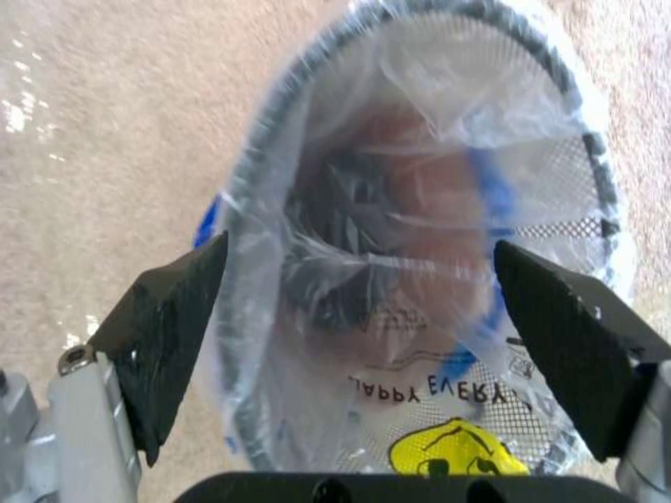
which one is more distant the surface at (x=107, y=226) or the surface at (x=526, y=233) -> surface at (x=107, y=226)
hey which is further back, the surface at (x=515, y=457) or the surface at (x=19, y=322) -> surface at (x=19, y=322)
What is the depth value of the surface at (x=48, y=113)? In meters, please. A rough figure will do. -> 0.35
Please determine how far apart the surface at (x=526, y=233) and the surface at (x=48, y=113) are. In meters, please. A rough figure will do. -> 0.45
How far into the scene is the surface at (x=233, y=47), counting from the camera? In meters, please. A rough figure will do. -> 0.38
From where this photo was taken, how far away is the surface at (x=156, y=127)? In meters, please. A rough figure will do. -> 0.37
